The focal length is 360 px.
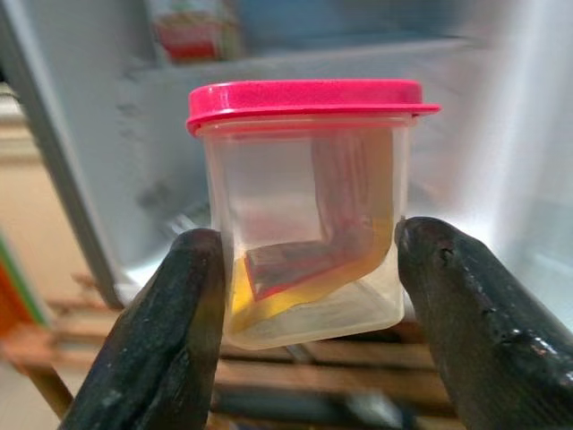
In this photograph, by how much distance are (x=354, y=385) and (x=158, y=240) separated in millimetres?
262

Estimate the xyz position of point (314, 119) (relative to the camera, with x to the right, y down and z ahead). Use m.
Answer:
(0.007, -0.023, 0.089)

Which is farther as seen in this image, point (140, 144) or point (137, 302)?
point (140, 144)

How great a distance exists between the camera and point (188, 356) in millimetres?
61

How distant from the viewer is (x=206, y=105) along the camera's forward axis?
8.3cm

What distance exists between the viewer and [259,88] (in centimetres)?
8.1

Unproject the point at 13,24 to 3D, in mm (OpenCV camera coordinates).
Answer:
(-207, -142, 275)

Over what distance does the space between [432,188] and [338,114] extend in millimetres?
416

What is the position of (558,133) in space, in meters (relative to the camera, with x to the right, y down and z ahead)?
(0.176, -0.050, 0.231)

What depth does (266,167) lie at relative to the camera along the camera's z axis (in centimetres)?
9.5

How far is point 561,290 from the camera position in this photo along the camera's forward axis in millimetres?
228

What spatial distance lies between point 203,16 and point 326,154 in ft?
1.094

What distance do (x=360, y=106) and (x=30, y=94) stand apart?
1.049 ft

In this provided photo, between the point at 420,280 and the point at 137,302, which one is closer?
the point at 137,302

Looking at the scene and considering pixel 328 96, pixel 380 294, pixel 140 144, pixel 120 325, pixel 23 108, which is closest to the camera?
pixel 120 325

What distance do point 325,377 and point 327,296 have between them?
9.26 inches

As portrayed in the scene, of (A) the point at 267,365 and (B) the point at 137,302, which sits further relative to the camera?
(A) the point at 267,365

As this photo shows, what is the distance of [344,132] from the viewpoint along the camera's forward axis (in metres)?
0.093

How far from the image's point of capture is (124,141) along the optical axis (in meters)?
0.367

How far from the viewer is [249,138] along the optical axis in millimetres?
89

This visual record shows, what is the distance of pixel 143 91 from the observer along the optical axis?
390 mm

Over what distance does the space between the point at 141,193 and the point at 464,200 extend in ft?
1.182

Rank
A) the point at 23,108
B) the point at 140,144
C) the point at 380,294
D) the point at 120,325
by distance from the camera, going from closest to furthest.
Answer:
the point at 120,325 < the point at 380,294 < the point at 23,108 < the point at 140,144
